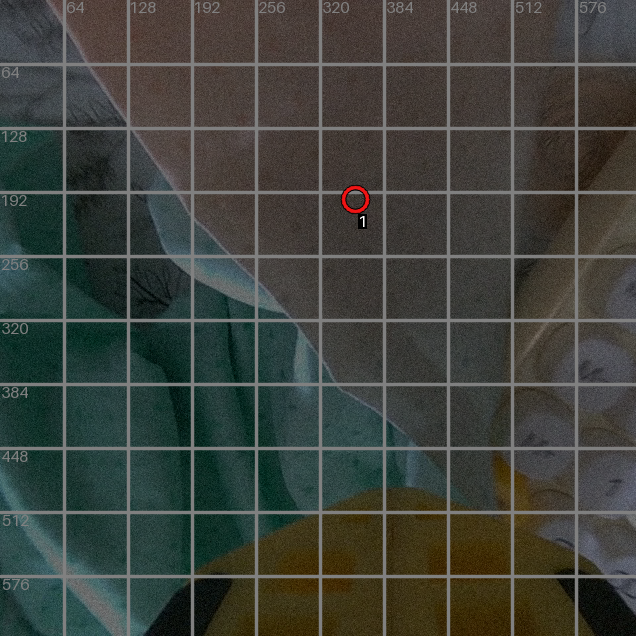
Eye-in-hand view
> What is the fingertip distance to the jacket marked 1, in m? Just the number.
0.057
